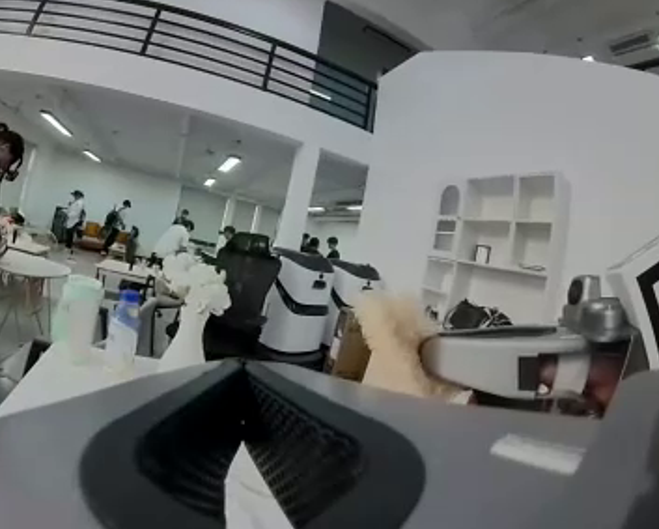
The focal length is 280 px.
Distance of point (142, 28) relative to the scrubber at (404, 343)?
4.07 m
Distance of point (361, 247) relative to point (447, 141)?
1.60 m
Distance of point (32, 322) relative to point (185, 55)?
3.45 m
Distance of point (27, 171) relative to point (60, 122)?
2.19 m
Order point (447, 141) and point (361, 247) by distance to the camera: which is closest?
point (447, 141)
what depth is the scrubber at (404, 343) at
0.19 m
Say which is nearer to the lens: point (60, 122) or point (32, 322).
point (32, 322)
